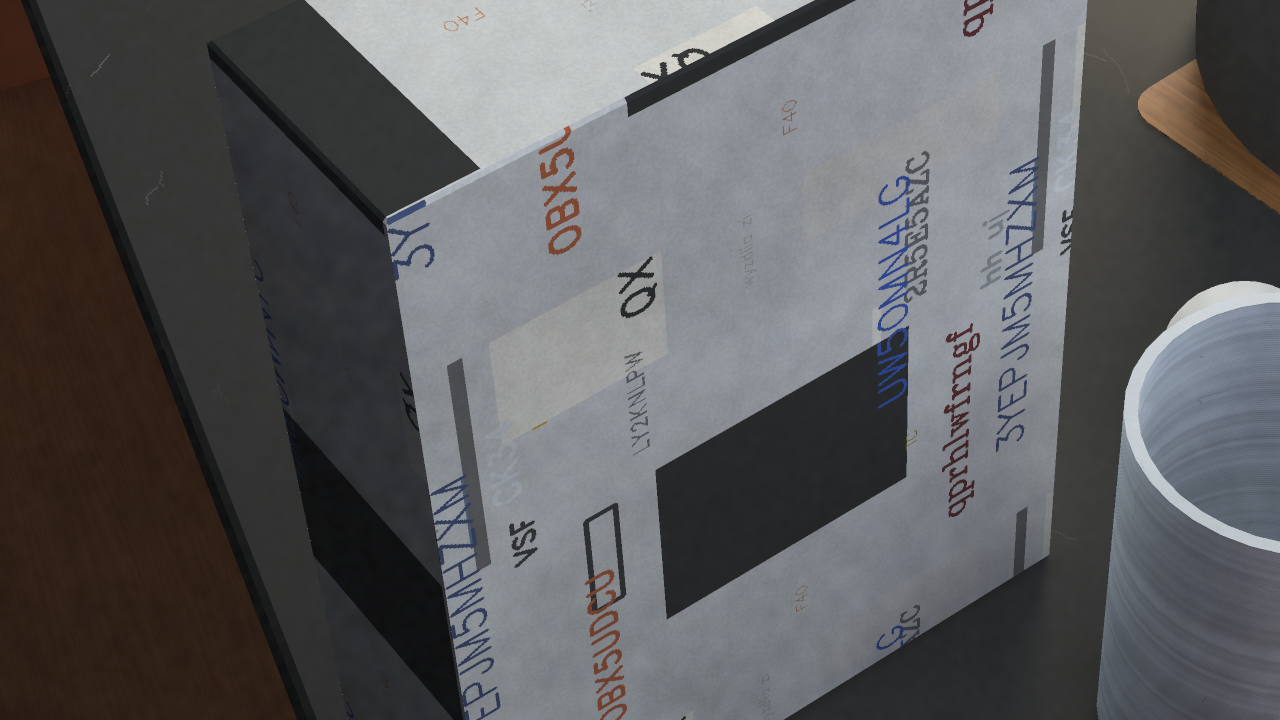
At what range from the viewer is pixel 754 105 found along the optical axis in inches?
21.99

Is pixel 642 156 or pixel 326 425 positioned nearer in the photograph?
pixel 642 156

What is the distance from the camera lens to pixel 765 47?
1.806ft

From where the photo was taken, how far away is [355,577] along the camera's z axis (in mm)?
641

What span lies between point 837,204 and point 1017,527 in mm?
148

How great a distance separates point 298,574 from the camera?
0.739m

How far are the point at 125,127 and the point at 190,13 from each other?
5.3 centimetres

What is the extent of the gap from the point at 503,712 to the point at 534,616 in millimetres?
27

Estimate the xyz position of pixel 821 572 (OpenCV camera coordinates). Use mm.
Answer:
(41, 48, 670)

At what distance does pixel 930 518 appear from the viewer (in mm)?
685

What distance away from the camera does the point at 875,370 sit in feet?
2.085

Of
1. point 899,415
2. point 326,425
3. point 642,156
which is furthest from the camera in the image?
point 899,415

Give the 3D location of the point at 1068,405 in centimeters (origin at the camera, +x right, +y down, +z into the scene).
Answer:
(11.1, 1.2, 76.5)

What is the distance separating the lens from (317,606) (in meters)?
0.732

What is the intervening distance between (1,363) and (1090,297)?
3.678 ft

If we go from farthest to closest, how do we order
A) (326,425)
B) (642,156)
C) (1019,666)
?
(1019,666) → (326,425) → (642,156)

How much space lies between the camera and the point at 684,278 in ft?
1.892

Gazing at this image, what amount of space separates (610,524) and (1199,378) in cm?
14.2

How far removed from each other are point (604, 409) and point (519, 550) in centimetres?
3.5

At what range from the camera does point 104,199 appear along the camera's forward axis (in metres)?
0.849

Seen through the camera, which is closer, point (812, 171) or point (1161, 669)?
point (812, 171)

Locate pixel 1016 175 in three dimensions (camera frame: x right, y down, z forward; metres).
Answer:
(0.080, -0.039, 0.624)

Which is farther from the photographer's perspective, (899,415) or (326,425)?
(899,415)
